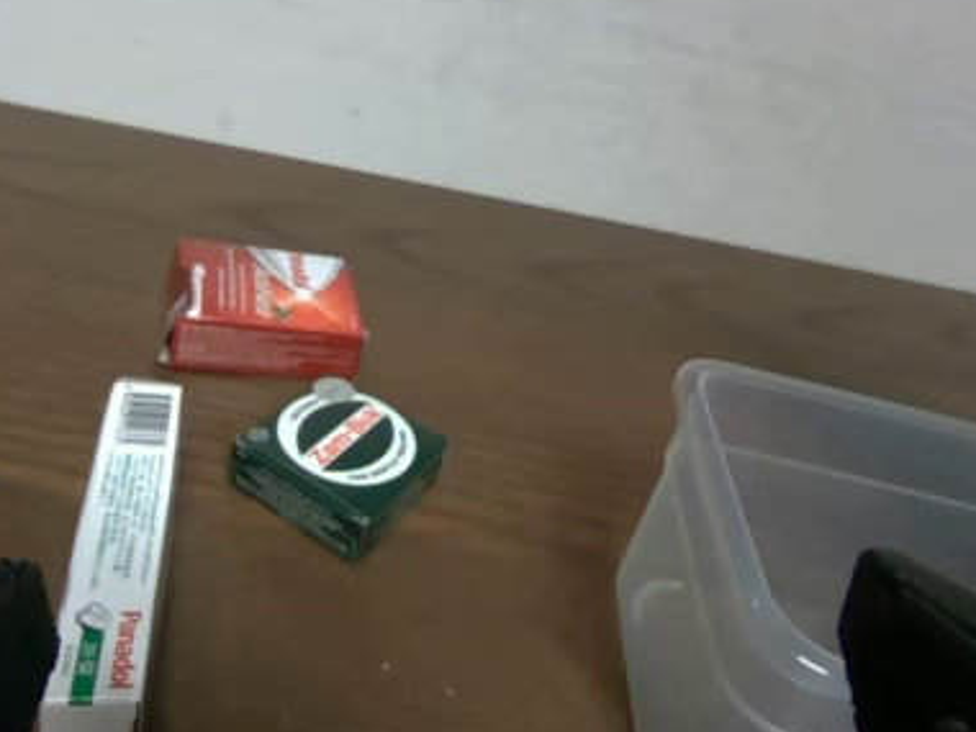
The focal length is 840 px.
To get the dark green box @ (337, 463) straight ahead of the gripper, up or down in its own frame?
down
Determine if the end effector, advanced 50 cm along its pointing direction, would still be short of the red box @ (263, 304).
no
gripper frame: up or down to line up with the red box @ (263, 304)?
down
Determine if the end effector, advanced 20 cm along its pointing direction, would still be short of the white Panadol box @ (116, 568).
no
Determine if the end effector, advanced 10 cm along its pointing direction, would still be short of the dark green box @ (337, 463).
yes
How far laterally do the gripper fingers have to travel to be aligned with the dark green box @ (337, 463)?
3.4 cm to the left
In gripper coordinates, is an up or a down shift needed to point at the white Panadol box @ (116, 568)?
down
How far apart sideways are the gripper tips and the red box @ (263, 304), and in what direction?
7.6 cm to the left
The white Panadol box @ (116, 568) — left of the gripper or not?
yes
